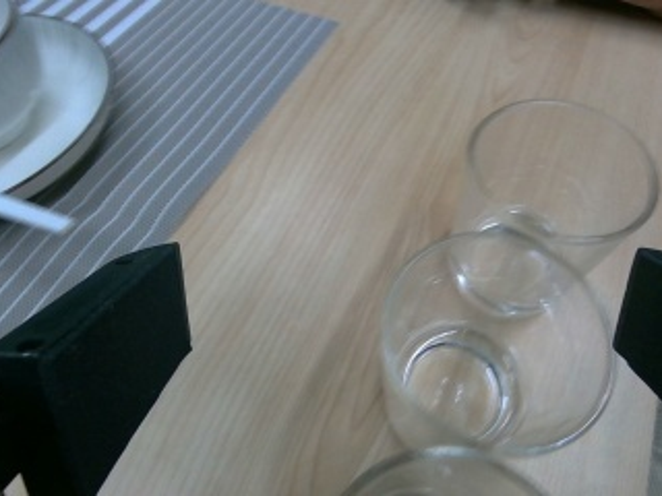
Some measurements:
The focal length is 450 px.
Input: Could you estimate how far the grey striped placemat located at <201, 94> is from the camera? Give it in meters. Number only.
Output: 0.327
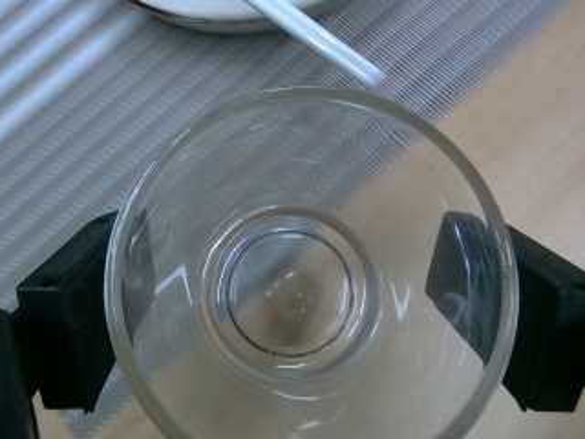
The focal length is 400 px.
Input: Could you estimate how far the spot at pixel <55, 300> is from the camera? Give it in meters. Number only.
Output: 0.062
